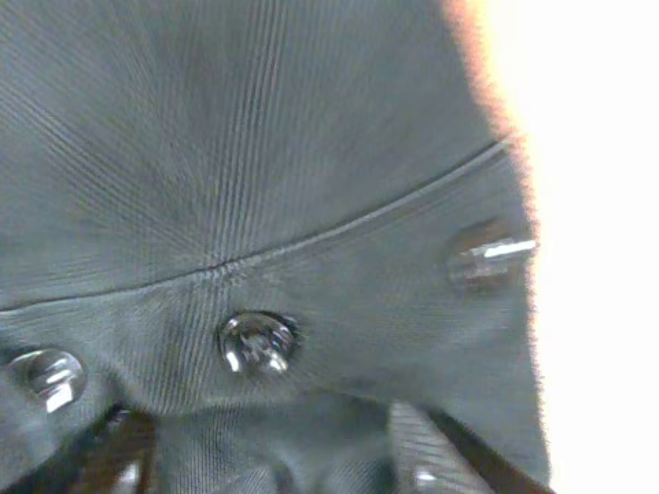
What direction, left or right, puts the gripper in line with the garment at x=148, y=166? left
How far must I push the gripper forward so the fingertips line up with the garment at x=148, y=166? about 6.4 cm
